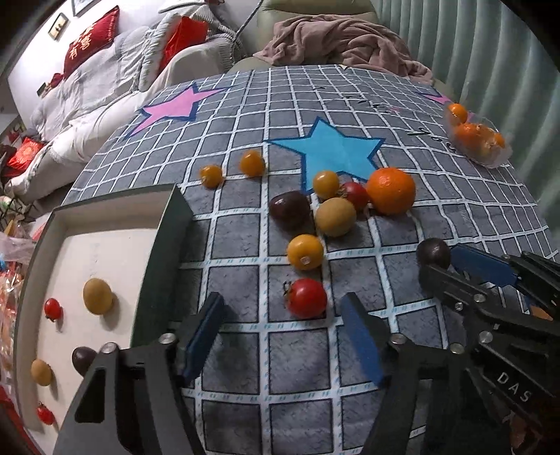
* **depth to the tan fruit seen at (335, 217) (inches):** 5.3
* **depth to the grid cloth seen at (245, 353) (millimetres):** 109
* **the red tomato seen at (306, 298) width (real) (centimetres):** 2.2
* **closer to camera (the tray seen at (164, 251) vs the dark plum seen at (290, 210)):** tray
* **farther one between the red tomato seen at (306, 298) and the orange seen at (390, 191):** orange
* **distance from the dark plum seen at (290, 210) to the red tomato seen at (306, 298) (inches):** 2.3
